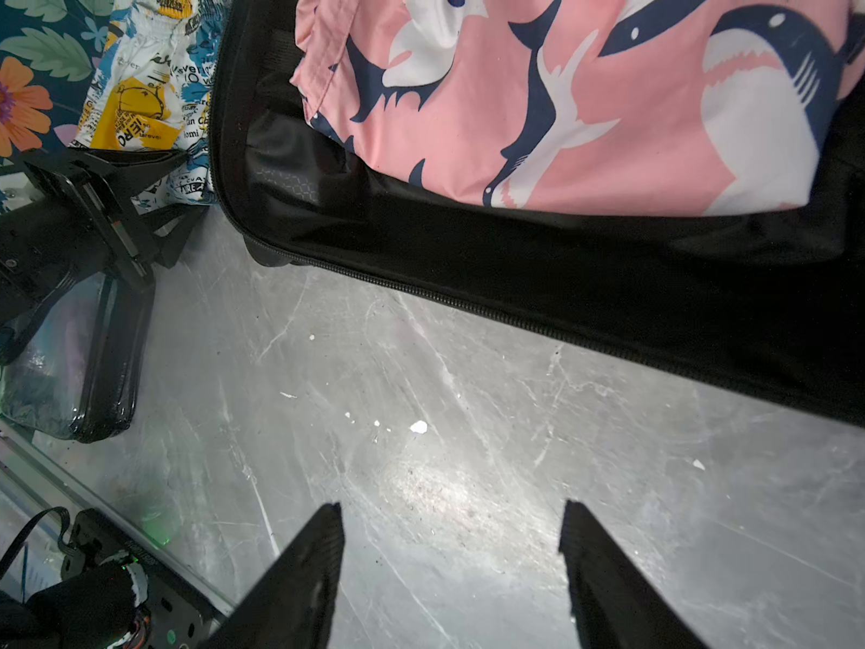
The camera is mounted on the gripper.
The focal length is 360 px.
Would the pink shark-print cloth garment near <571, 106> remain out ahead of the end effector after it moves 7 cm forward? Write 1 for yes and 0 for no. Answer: 1
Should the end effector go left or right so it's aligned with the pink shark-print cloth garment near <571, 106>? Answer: Right
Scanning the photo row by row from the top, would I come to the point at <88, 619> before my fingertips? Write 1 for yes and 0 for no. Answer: 0
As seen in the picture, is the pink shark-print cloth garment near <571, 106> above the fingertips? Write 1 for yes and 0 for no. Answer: 1
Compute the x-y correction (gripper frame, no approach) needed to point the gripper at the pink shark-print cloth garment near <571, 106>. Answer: Right by 7.0 cm / up by 9.3 cm
